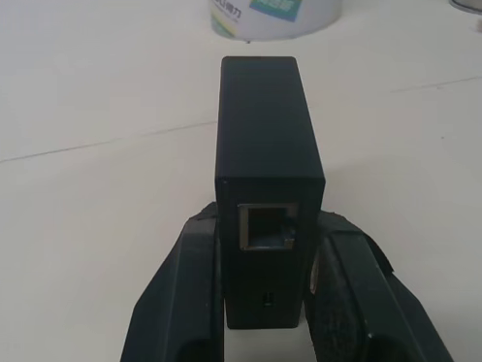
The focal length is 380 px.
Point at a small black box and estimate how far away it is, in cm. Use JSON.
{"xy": [268, 145], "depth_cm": 7.8}
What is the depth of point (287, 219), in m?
0.077
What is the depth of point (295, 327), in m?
0.095
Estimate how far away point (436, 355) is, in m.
0.057
